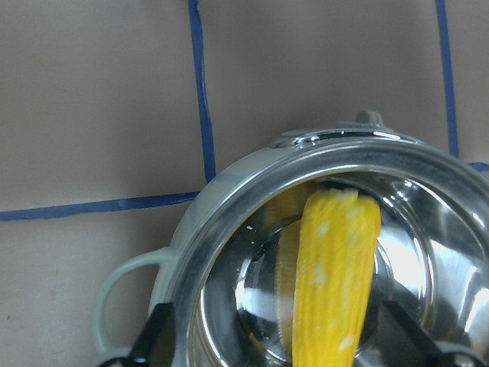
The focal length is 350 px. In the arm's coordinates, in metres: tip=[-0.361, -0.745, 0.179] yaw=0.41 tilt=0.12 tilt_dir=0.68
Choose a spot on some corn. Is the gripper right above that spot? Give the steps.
Corn: at (340, 227)
Where the gripper would land: (244, 247)
Gap right in the picture ~ 0.057 m
Gap up in the picture ~ 0.024 m
Picture right, in the arm's axes = (cos(yaw), sin(yaw)) = (cos(0.41), sin(0.41)) = (0.917, 0.399)
Picture up, in the arm's axes = (-sin(yaw), cos(yaw)) = (-0.399, 0.917)
Move = gap right * picture right + gap up * picture up = 0.057 * (0.917, 0.399) + 0.024 * (-0.399, 0.917) = (0.043, 0.045) m
Target = tip + move = (-0.361, -0.745) + (0.043, 0.045) = (-0.318, -0.700) m
Distance to move = sqrt(0.043**2 + 0.045**2) = 0.062 m
Lined up (within 0.02 m)? 0.062 >= 0.02, so no
